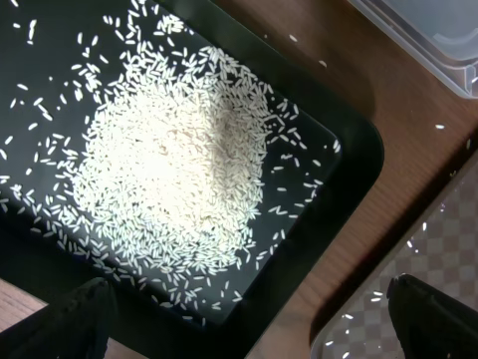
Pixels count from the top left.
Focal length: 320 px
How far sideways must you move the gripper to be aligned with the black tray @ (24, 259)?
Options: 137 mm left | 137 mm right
137 mm left
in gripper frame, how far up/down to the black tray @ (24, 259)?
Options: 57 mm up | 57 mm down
57 mm down
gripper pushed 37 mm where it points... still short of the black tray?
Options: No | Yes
Yes
